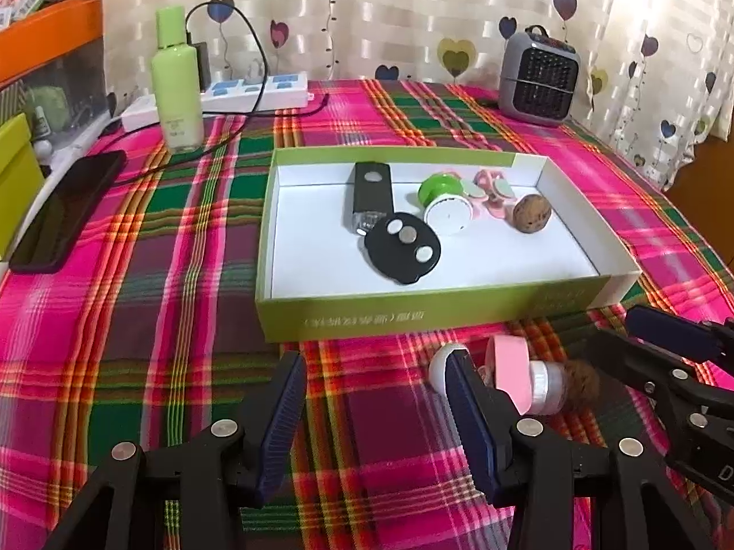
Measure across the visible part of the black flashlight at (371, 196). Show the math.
Real size ≈ 2.8 cm
Edge pixels: (352, 198), (392, 195)
Apparent size = √((392 - 352)² + (198 - 195)²) = 40 px
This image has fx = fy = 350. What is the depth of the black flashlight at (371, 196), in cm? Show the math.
Depth = focal length · real size / apparent size = 350 · 2.8 / 40 = 24.5 cm
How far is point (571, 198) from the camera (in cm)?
25.9
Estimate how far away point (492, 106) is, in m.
0.476
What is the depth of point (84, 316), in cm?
16.9
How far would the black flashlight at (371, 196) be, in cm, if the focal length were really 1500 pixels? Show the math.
Depth = focal length · real size / apparent size = 1500 · 2.8 / 40 = 105.0 cm
